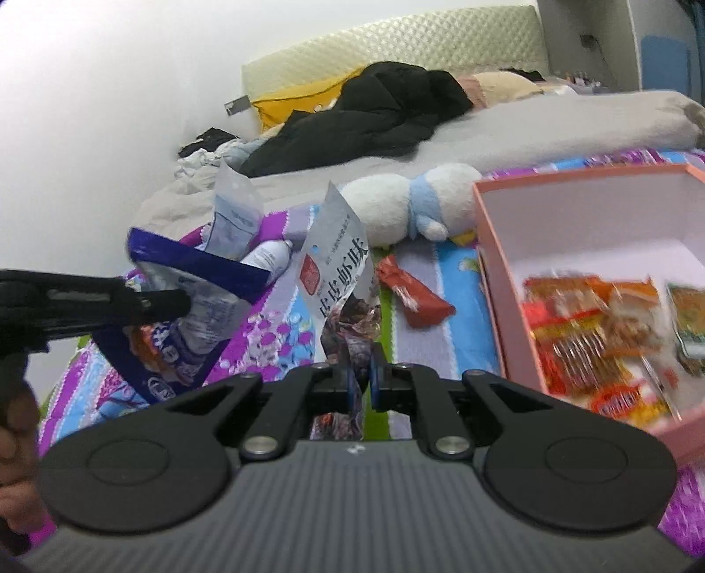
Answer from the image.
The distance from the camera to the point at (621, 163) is 44cm.
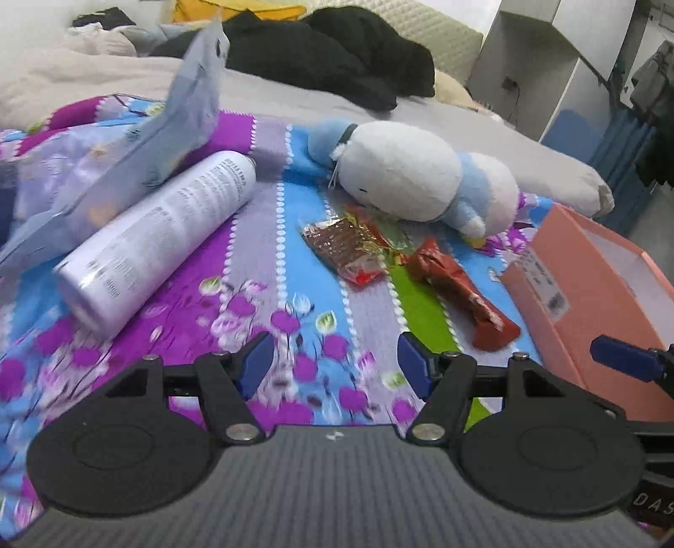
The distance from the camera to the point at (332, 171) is 34cm.
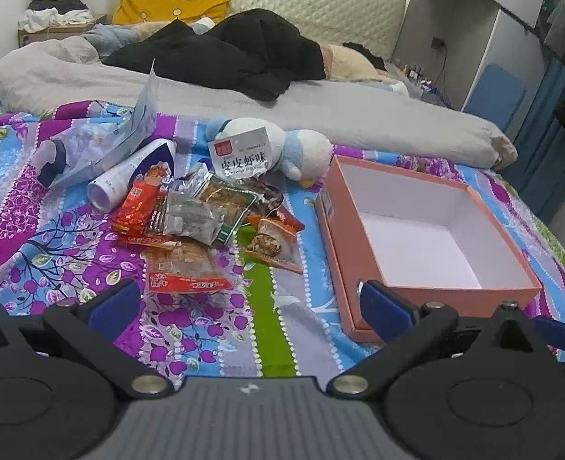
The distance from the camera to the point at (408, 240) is 66cm.
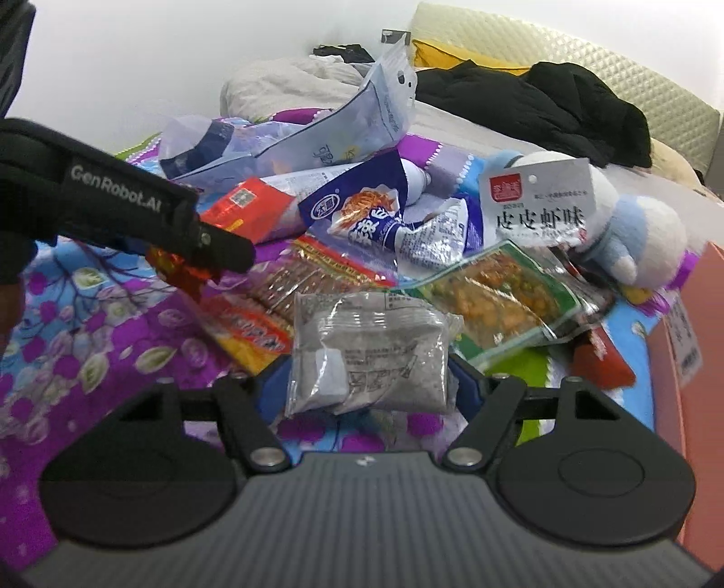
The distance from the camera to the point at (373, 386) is 12cm.
